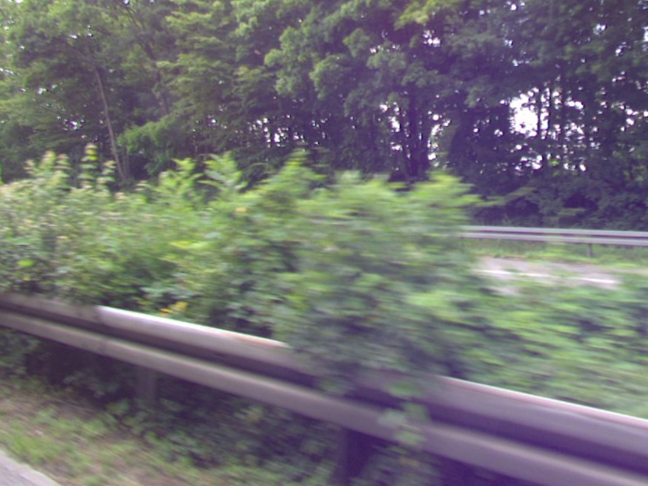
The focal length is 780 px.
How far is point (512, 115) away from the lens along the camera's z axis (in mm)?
24619

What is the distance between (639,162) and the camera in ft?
67.0

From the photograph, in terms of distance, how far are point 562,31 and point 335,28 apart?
22.0 ft

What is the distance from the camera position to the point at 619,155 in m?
20.6

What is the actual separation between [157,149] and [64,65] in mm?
13152

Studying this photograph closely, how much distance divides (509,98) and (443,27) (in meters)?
2.96

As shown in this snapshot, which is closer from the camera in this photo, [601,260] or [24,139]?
[601,260]

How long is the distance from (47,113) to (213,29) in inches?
798

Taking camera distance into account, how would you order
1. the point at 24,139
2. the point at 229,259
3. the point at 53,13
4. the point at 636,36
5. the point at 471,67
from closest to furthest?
the point at 229,259 < the point at 636,36 < the point at 471,67 < the point at 53,13 < the point at 24,139

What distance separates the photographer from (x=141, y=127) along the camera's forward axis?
1860 inches

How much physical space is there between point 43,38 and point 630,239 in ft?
102

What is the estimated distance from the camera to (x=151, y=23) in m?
33.4

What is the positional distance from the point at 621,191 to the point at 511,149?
3.57m

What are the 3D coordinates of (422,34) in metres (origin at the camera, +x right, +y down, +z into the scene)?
(3.31, -6.85, 25.68)

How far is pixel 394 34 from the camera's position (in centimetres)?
2420

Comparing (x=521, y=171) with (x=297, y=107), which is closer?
(x=521, y=171)

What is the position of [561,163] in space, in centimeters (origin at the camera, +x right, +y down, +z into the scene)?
(753, -240, 2374)

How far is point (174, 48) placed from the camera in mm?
35730

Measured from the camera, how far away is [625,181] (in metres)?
20.8

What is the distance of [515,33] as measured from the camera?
21.5 metres

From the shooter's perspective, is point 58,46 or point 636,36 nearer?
point 636,36

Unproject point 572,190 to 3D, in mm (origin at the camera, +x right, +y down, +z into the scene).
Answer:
(7165, -1413, 21532)

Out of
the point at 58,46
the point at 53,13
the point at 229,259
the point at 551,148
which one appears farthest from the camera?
the point at 58,46
